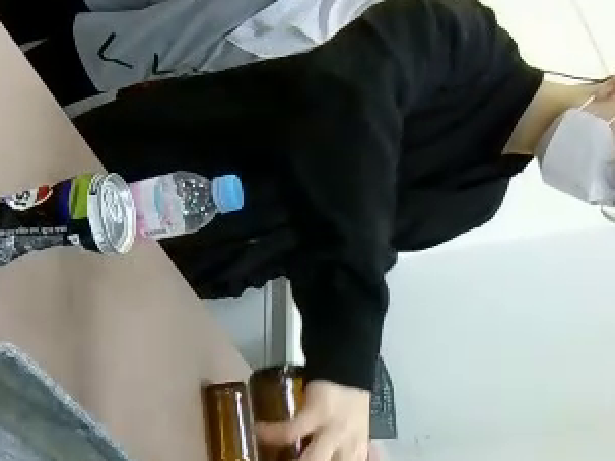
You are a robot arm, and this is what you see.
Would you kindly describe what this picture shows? A sideways view shows a masked person in black reaching for brown glass bottles on a table, with a can and a clear plastic bottle nearby.
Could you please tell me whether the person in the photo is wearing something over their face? Yes, a mask.
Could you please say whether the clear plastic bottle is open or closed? Closed, with its cap on.
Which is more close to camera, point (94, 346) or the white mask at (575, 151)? Between the white mask at (575, 151) and point (94, 346), the nearer to the camera turns out to be point (94, 346).
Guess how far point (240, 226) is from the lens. Judging by eye, point (240, 226) is 0.96 meters from the camera.
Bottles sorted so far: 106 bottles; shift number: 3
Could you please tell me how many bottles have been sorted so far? 106 bottles
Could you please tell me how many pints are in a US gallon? There are 8 US pints in a US gallon.
